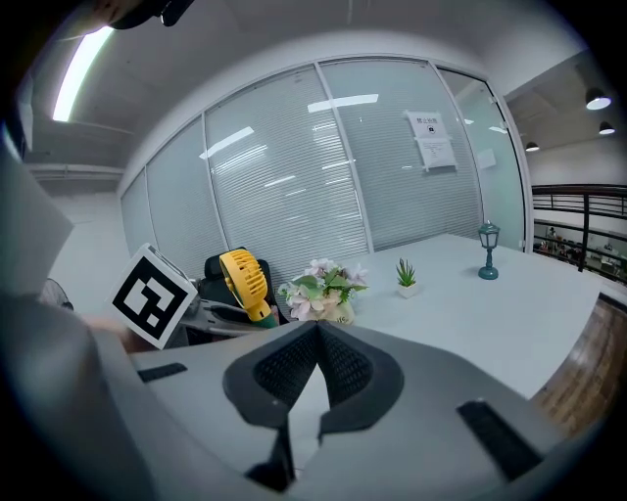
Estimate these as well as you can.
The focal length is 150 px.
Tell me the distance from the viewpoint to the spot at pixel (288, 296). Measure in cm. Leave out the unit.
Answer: 35.5
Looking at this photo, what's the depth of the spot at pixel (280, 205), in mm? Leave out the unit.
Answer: 1010
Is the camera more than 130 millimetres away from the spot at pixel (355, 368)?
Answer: No.
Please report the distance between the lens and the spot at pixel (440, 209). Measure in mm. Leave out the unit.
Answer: 892
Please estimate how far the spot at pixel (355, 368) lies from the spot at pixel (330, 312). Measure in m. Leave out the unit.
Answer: 0.316
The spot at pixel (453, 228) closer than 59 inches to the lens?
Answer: Yes.
